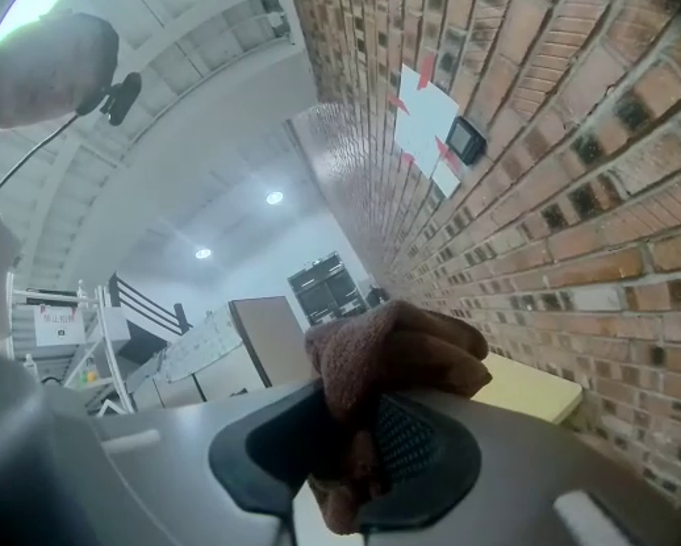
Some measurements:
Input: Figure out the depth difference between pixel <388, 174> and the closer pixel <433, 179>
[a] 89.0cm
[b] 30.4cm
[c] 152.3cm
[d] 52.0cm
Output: b
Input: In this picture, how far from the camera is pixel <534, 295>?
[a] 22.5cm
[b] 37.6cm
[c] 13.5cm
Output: b
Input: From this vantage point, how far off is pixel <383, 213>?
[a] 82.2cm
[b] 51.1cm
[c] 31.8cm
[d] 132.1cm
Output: d
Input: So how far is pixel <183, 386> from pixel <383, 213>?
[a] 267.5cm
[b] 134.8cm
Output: a
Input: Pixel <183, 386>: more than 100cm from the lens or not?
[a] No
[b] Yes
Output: b
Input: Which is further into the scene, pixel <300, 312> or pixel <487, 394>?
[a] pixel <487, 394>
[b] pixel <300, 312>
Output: b
